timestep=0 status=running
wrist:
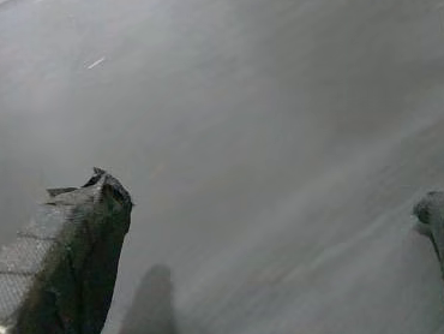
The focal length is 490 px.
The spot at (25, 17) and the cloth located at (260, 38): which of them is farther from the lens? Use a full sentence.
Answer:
Of the spot at (25, 17) and the cloth located at (260, 38), the camera is farther from the spot at (25, 17).
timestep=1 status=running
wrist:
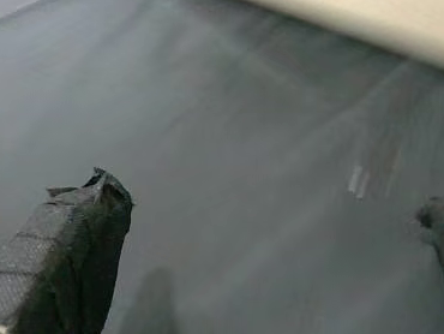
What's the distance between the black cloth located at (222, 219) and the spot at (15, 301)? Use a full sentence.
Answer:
distance from the black cloth located at (222, 219) to the spot at (15, 301) is roughly 0.076 m
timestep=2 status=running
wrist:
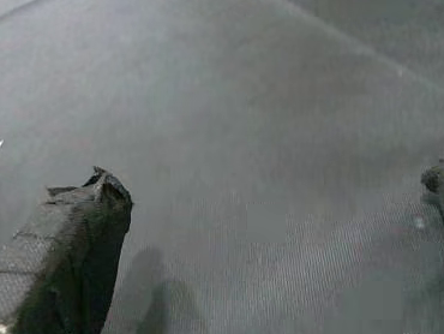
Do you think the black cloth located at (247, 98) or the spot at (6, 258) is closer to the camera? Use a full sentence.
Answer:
Checking the black cloth located at (247, 98) against the spot at (6, 258), the one with less depth is the spot at (6, 258).
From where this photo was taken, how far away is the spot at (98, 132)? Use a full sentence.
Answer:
Looking through the camera, the spot at (98, 132) is about 0.170 m away.
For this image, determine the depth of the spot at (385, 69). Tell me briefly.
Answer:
The depth at the spot at (385, 69) is 0.155 m.
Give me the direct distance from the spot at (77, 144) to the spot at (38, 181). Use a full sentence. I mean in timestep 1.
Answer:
As the crow flies, the spot at (77, 144) to the spot at (38, 181) is 0.019 m.
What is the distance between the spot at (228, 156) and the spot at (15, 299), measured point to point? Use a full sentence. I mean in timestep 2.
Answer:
The direct distance between the spot at (228, 156) and the spot at (15, 299) works out to 0.090 m.
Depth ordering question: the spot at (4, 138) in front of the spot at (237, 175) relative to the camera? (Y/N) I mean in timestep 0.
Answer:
N
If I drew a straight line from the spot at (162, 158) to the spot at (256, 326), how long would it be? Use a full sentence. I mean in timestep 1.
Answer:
The Euclidean distance from the spot at (162, 158) to the spot at (256, 326) measures 0.068 m.
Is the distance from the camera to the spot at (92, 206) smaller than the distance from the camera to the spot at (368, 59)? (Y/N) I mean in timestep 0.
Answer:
Y
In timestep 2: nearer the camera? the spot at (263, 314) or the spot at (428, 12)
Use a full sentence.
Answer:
Checking the spot at (263, 314) against the spot at (428, 12), the one with less depth is the spot at (263, 314).
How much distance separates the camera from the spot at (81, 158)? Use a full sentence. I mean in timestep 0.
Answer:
Looking through the camera, the spot at (81, 158) is about 0.165 m away.
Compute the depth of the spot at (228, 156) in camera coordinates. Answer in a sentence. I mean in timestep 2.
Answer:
The camera's distance to the spot at (228, 156) comes out to 0.147 m.
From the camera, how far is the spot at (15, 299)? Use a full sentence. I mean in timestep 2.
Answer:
In camera coordinates, the spot at (15, 299) has a depth of 0.065 m.
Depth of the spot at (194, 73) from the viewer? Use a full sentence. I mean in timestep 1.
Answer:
Relative to the camera, the spot at (194, 73) sits at a depth of 0.190 m.
